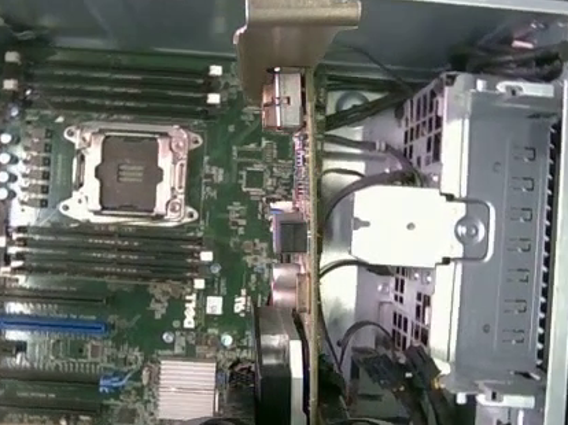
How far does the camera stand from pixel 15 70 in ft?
1.28

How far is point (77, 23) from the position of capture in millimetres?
357

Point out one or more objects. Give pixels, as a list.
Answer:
- cables [373, 178]

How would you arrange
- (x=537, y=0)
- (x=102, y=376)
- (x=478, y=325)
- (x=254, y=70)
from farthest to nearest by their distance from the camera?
(x=102, y=376), (x=478, y=325), (x=537, y=0), (x=254, y=70)

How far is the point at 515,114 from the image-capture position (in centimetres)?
32.7

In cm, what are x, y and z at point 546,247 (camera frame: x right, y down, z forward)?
(16.5, 2.2, 34.7)

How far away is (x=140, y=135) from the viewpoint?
15.69 inches

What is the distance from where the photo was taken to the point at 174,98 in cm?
40.3

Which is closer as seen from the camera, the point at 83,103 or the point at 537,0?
the point at 537,0

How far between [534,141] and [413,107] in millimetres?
92

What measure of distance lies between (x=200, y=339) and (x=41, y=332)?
11.9 cm

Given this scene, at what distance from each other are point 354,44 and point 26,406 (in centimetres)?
35.2

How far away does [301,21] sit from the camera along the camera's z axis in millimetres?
124

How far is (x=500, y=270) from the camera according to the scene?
340mm

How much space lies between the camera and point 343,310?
1.393 ft

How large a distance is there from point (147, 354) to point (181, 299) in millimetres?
49

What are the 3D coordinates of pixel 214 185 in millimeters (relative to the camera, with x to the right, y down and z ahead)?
(-52, -20, 406)

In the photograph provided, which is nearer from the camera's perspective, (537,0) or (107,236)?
(537,0)
